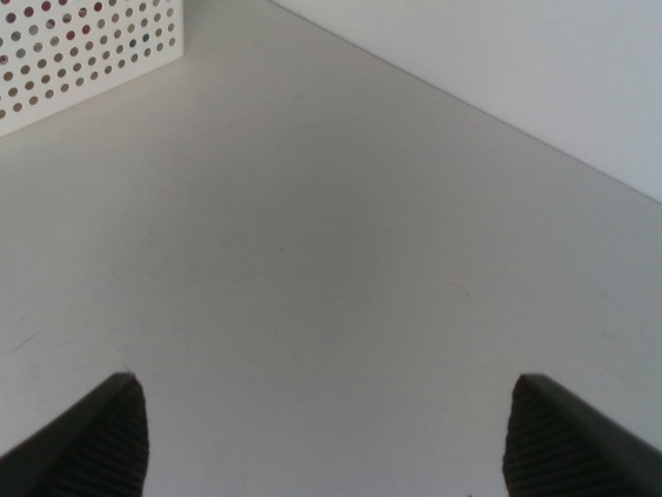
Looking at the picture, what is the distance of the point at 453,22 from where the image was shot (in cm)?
61.6

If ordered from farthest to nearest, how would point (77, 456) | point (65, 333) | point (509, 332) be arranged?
point (509, 332) → point (65, 333) → point (77, 456)

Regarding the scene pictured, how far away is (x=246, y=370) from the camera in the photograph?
424 mm

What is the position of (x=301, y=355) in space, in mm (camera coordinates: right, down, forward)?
(-21, 75, 437)

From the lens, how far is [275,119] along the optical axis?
2.039 ft

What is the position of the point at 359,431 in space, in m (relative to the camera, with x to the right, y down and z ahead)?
(0.018, 0.117, 0.403)

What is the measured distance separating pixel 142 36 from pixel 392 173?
27.9 centimetres

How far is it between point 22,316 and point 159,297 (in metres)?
0.095

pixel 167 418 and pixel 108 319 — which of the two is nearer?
pixel 167 418

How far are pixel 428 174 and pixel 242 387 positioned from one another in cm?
27.6

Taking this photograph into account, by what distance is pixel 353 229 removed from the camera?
526 millimetres

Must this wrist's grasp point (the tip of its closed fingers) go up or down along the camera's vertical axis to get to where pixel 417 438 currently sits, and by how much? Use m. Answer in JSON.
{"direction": "down", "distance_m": 0.090}

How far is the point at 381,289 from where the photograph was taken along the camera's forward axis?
0.485 metres

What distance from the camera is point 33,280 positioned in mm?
458

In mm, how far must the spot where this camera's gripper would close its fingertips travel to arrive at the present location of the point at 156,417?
306

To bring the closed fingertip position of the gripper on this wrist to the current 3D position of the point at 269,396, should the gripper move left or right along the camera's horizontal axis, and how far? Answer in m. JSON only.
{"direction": "left", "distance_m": 0.041}

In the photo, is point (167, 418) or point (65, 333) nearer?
point (167, 418)

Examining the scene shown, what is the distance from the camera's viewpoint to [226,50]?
70.3 cm

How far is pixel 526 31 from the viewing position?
57.1 cm

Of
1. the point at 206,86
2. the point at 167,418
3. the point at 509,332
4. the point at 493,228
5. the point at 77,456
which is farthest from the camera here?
the point at 206,86

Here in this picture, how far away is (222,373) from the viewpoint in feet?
1.381

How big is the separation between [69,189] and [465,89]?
15.65 inches

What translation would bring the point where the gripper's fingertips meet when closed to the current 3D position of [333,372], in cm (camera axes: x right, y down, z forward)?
(0.1, 5.4, 31.2)

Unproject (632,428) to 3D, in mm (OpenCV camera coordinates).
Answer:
(197, 118, 422)

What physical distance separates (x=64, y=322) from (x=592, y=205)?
453mm

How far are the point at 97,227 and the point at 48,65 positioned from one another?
15.7cm

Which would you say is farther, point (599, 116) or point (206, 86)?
point (206, 86)
